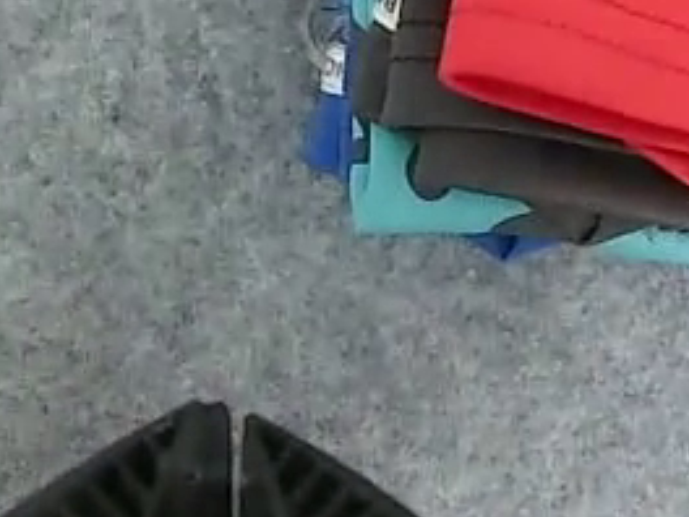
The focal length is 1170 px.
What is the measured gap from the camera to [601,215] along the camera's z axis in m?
0.211

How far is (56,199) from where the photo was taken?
0.793 feet

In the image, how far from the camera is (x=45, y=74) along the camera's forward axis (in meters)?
0.238

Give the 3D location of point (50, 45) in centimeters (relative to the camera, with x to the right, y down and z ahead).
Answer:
(-6.0, -4.3, 23.7)

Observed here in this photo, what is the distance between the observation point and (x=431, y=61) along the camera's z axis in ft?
0.659

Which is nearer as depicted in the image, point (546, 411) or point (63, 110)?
point (63, 110)

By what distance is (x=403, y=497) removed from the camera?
268 millimetres

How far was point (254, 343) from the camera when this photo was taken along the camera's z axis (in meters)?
0.255

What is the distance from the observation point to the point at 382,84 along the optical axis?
21.3cm

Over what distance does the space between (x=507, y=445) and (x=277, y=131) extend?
0.293ft

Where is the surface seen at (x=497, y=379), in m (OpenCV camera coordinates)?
(0.035, 0.027, 0.267)

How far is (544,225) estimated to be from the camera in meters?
0.223

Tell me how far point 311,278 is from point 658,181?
0.268 ft

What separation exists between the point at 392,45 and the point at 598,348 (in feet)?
0.322

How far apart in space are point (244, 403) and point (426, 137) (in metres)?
0.082

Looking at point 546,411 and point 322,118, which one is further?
point 546,411
